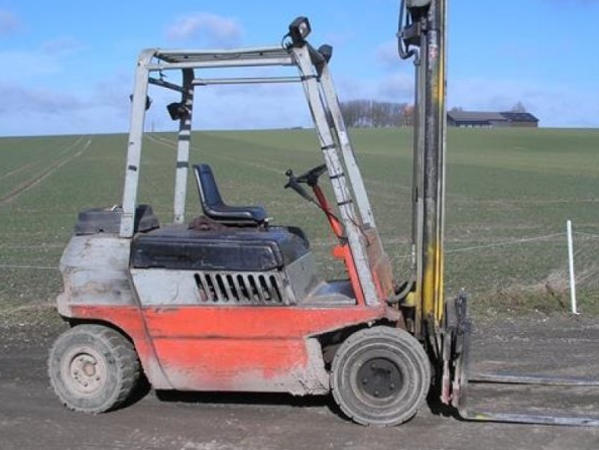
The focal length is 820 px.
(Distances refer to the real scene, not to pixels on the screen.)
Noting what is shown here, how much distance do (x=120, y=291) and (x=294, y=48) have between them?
6.82 ft

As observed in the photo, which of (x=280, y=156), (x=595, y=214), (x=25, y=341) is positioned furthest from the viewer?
(x=280, y=156)

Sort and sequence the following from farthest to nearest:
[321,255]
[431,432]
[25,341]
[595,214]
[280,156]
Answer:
[280,156] → [595,214] → [321,255] → [25,341] → [431,432]

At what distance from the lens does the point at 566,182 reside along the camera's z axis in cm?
3890

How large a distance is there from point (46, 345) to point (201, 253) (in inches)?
127

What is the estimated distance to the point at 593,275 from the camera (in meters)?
10.5

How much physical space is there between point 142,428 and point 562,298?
578 centimetres

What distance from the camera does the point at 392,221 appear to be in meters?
21.8

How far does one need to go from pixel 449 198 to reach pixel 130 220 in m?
24.9

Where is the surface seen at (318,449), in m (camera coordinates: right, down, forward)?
(0.12, 1.41, 5.12)

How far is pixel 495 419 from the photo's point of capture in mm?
5441

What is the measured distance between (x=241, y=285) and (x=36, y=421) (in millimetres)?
1781

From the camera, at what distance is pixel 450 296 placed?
10.1 meters

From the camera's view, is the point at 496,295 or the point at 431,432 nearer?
the point at 431,432

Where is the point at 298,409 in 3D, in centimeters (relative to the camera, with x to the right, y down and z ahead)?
(0, 134, 595)

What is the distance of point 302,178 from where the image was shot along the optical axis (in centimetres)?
567

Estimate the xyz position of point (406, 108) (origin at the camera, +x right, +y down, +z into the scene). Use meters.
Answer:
(0.85, -0.92, 6.45)

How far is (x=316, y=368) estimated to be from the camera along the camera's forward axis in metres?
5.61

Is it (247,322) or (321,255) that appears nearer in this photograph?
(247,322)

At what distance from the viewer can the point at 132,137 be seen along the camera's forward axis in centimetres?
567

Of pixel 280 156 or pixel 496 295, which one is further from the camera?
pixel 280 156

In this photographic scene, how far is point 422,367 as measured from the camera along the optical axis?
542 centimetres

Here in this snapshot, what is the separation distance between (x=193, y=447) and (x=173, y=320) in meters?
0.90
